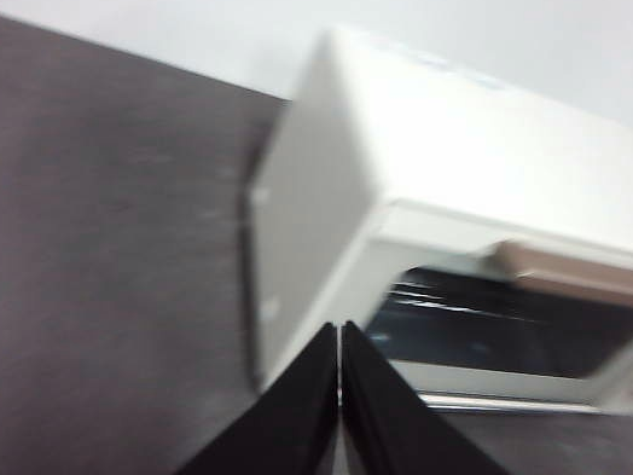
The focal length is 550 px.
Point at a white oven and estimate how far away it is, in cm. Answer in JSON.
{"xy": [515, 243], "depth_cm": 30.4}
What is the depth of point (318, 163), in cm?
35.8
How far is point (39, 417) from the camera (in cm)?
32.1
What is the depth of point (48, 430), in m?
0.318
